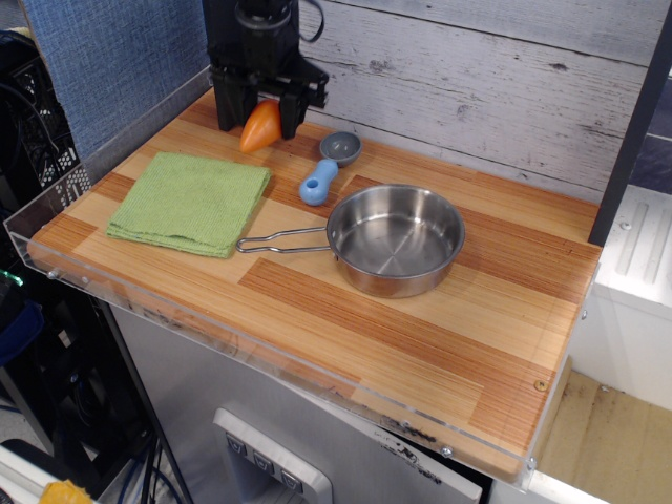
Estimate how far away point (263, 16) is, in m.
0.46
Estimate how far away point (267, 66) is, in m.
0.50
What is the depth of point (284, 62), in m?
0.50
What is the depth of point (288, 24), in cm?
46.6
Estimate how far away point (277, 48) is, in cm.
48.0
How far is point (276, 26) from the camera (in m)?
0.46
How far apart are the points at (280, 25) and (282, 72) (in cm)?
4.5
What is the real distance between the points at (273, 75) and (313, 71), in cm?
3.2
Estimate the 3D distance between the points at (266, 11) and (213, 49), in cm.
7.4
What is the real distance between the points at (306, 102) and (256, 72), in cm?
4.6
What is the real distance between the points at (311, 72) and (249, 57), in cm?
4.9
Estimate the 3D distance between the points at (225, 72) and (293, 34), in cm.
6.7
